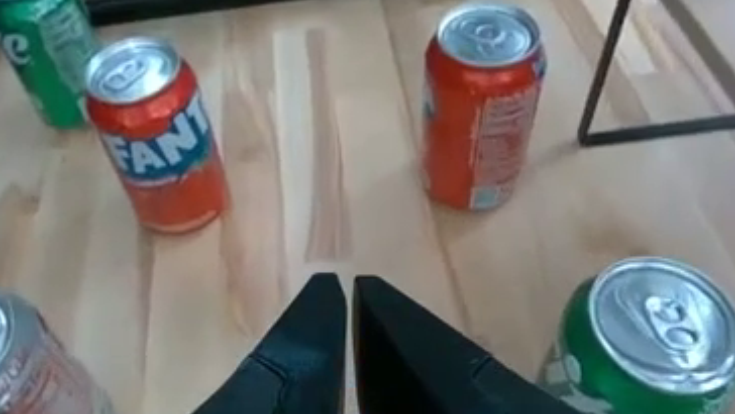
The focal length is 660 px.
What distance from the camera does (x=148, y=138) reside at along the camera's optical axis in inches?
13.94

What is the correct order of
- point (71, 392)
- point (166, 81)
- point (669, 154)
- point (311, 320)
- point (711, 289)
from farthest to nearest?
point (669, 154) > point (166, 81) > point (71, 392) > point (711, 289) > point (311, 320)

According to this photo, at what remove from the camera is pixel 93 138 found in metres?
0.492

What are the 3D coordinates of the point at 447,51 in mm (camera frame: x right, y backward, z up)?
(41, -354, 83)

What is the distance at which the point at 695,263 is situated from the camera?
1.341ft

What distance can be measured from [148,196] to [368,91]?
19.8 centimetres

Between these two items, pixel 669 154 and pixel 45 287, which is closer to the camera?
pixel 45 287

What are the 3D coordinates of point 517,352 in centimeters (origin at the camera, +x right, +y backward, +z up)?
(8.2, -37.7, -8.1)

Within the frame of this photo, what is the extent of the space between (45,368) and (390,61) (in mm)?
359

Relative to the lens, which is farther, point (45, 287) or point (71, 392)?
point (45, 287)

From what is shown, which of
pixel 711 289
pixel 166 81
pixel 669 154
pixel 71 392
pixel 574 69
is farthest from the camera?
pixel 574 69

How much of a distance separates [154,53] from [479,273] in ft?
0.765

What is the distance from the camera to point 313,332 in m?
0.082

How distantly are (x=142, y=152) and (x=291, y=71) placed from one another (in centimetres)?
20.0

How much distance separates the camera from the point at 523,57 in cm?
34.9

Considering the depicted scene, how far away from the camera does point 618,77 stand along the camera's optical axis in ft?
1.679

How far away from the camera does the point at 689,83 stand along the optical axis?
1.654 ft

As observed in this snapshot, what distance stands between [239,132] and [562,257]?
0.245 m

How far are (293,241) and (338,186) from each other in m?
0.054

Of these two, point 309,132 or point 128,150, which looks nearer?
point 128,150

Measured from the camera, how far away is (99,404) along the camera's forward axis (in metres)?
0.326

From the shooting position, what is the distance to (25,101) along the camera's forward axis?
52.4 centimetres

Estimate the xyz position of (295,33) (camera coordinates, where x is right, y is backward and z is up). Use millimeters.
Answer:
(-63, -563, 150)
